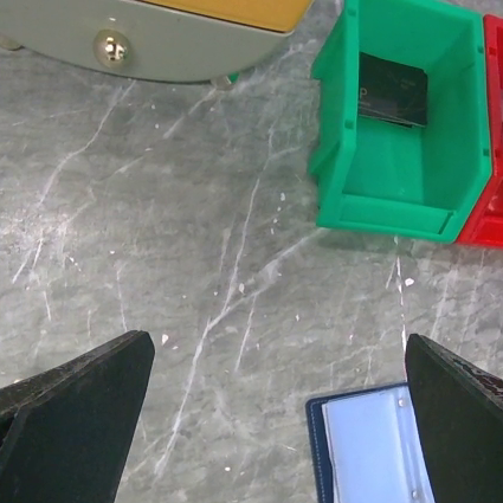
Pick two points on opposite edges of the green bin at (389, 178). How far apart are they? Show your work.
Physical size ≈ 12.7 cm
Opposite edges: (321, 117), (488, 123)
Apparent size = √((488 - 321)² + (123 - 117)²) = 167 px
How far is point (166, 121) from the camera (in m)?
0.358
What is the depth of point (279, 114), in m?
0.388
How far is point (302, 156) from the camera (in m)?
0.388
